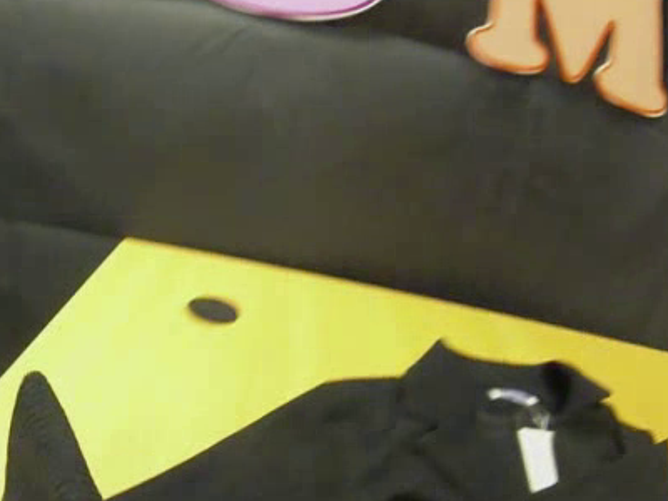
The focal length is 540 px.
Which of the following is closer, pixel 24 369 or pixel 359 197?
pixel 24 369

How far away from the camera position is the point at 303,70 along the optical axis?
24.41 inches

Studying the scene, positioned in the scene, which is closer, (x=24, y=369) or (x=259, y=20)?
(x=24, y=369)

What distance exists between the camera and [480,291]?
0.74 meters

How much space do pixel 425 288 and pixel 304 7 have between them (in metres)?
0.43

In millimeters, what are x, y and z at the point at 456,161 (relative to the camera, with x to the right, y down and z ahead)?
(169, -126, 674)

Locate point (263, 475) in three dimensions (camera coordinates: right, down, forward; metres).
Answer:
(-0.035, 0.165, 0.320)

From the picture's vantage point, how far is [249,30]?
0.60 m

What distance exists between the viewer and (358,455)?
35.6 centimetres

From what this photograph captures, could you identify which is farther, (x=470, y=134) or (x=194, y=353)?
(x=470, y=134)

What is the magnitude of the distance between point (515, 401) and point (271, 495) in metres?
0.28

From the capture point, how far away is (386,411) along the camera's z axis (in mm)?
415

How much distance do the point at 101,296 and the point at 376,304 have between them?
33.2 cm

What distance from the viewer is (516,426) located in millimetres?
438

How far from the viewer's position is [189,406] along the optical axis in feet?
1.23

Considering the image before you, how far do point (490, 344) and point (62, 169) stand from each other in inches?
23.73

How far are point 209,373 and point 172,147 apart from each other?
348mm

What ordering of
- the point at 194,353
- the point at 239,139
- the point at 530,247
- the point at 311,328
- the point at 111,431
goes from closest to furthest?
the point at 111,431 → the point at 194,353 → the point at 311,328 → the point at 239,139 → the point at 530,247

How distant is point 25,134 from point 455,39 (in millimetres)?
583

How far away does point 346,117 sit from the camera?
645 mm

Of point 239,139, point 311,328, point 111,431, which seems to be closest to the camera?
point 111,431

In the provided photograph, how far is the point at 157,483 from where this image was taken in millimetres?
289

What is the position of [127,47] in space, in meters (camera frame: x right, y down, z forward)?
(-0.229, -0.292, 0.582)
